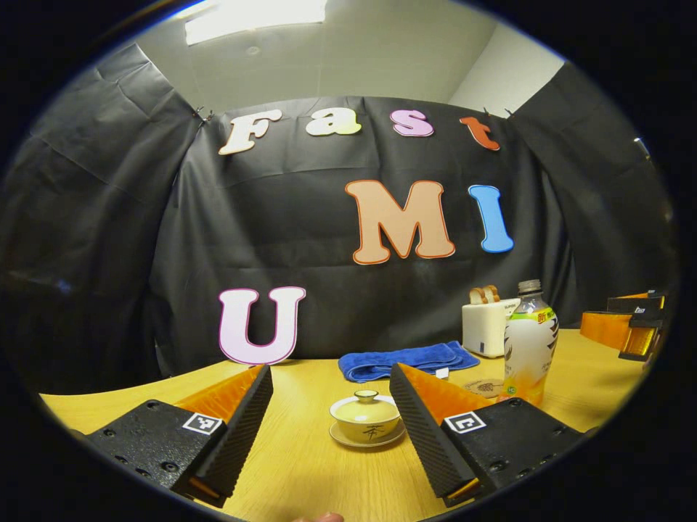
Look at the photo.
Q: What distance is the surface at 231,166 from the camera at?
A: Around 75.6 cm.
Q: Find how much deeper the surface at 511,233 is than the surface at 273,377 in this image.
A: Around 26.3 cm.
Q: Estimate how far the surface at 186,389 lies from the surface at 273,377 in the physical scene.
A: Around 22.0 cm.
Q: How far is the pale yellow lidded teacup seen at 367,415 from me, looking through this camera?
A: Around 17.5 cm.
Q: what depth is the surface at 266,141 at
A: Around 77.9 cm.
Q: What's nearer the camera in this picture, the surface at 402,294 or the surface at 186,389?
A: The surface at 186,389.
